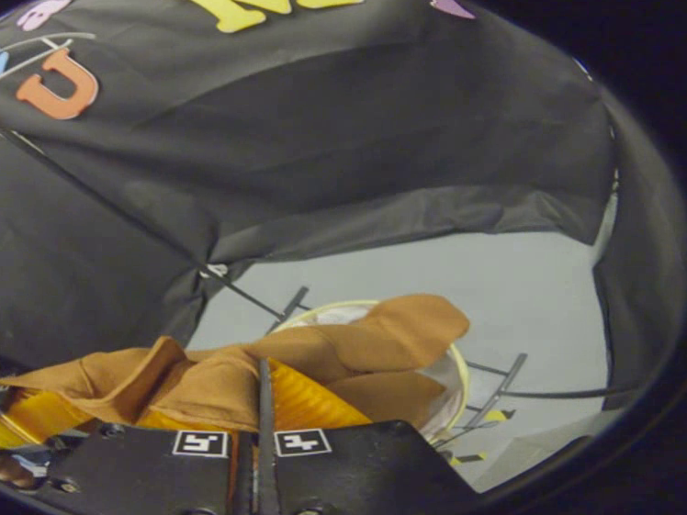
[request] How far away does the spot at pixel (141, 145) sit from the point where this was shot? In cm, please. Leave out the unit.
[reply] 54.3
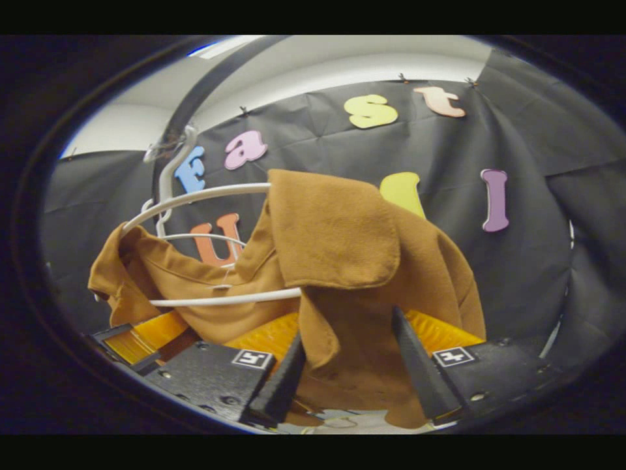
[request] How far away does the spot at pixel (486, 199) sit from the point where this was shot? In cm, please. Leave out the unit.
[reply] 46.5
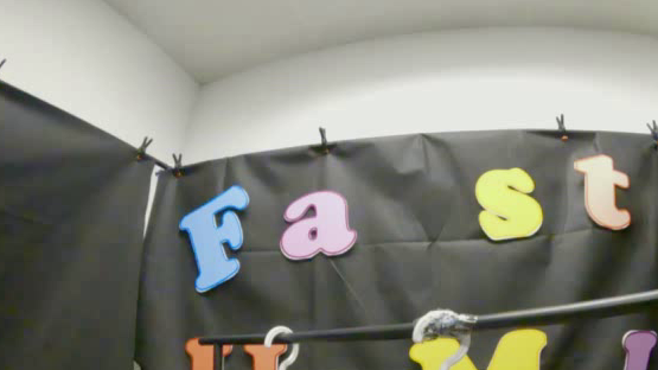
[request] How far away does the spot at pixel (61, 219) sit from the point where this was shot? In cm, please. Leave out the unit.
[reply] 95.2
